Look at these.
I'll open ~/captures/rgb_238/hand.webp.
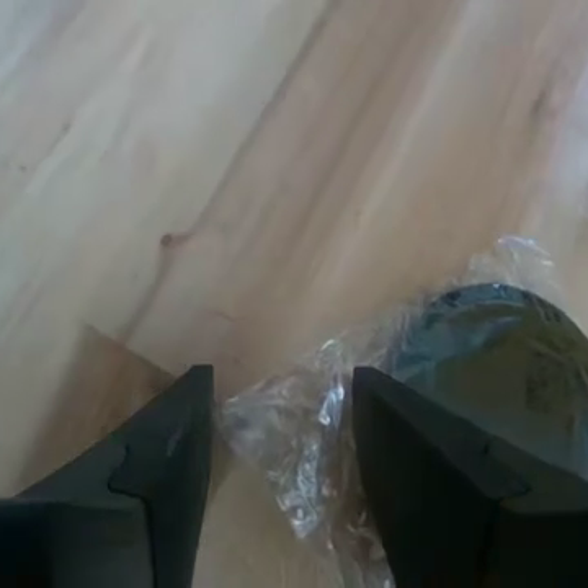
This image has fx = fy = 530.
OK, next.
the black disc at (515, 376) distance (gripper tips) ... 52 mm
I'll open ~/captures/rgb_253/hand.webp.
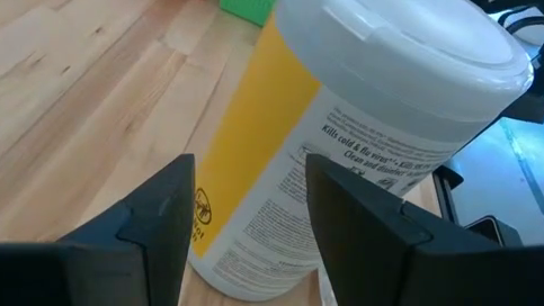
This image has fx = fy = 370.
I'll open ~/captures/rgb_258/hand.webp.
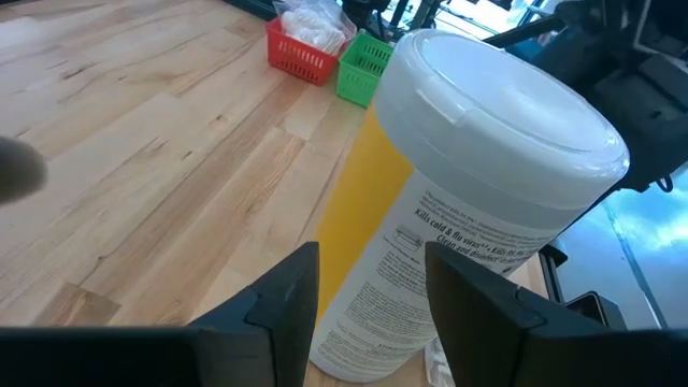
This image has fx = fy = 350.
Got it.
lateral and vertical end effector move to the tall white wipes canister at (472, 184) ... 34 mm right, 18 mm up
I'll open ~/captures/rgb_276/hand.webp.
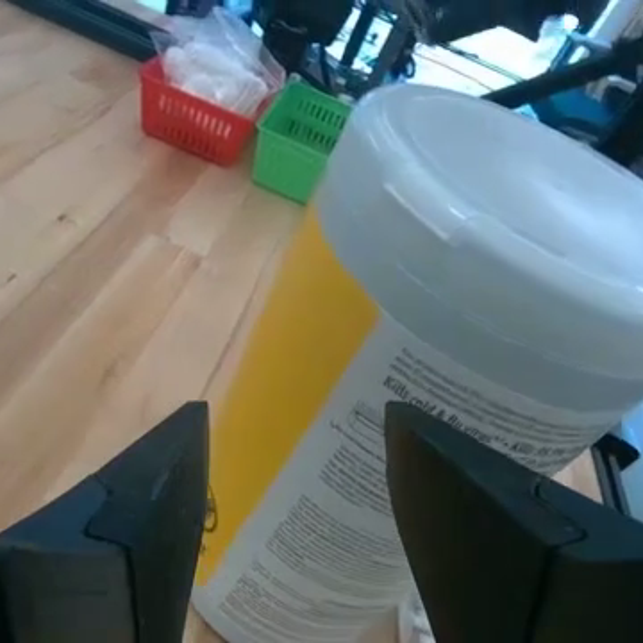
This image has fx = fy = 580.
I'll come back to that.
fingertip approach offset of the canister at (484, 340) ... 19 mm
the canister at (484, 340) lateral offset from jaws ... 40 mm right
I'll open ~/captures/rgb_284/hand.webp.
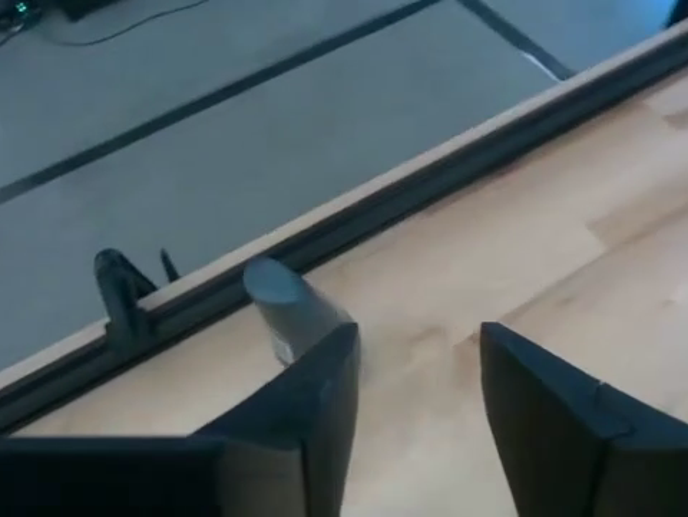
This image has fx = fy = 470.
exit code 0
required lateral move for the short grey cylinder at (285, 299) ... Left
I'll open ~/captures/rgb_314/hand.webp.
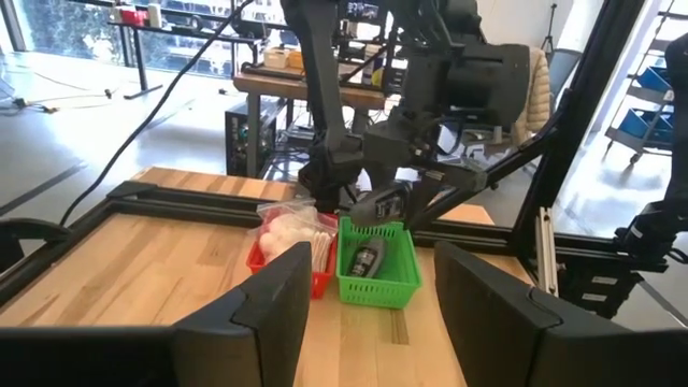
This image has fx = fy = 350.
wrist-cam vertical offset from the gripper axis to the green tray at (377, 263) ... 200 mm down
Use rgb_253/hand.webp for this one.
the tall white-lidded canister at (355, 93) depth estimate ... 135 mm
